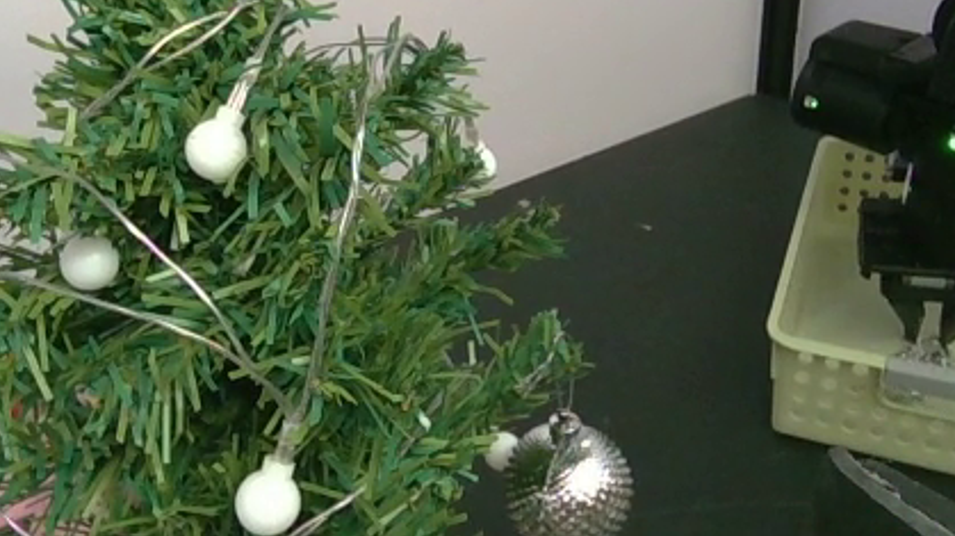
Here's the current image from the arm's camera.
Input: Lateral offset direction of the white bead at (85, 258) relative to the TCP: left or right?
Output: Left, as far as I can tell.
Input: Lateral offset direction of the silver glitter ball at (570, 486) relative to the TCP: left or right?
Output: Right, as far as I can tell.
Input: Along the gripper's forward direction, how far do the fingertips have left to the white bead at (85, 258) in inches?
Output: About 5.2 inches, forward only.
Input: What distance along the pointing axis separates the jaws from the silver glitter ball at (570, 486) in inches?
Output: 6.6 inches in the pointing direction.
